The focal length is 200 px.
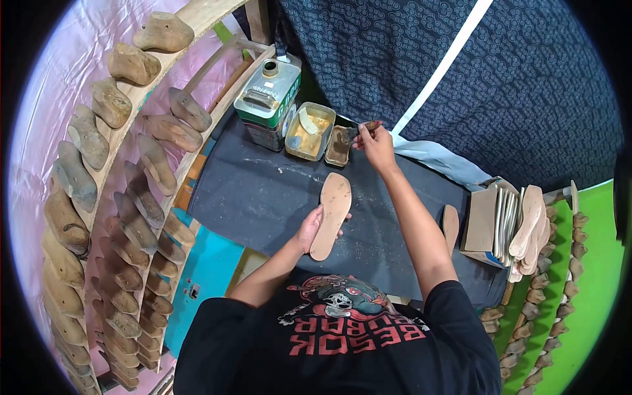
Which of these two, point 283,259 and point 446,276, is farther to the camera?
point 283,259

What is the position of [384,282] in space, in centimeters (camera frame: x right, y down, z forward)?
(20.0, 27.4, 57.1)

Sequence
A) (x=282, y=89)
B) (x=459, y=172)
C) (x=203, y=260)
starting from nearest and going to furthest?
(x=282, y=89)
(x=203, y=260)
(x=459, y=172)

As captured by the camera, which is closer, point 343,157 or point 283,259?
point 283,259

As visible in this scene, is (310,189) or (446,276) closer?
(446,276)

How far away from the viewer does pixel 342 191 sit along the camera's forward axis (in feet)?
1.832

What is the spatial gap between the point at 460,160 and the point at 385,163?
0.636 metres

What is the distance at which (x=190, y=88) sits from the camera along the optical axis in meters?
0.454

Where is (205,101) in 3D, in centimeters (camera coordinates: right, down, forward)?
(-61.4, -49.9, 86.7)

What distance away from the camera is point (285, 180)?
0.623 meters

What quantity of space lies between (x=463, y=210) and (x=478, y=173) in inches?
12.23

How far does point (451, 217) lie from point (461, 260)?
188 mm

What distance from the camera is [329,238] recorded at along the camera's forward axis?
51.8cm

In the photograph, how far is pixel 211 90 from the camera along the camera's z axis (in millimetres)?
832

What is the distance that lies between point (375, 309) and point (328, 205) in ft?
0.980

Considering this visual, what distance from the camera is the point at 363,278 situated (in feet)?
1.886

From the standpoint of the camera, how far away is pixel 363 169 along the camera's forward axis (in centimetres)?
66.1

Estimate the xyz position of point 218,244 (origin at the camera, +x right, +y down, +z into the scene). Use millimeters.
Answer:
(-450, 215, 786)

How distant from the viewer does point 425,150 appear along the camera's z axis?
827mm

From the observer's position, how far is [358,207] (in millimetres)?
639

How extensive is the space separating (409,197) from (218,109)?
1.685 feet

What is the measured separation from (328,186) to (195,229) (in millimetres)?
461

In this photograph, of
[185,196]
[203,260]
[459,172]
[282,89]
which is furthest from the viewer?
[459,172]
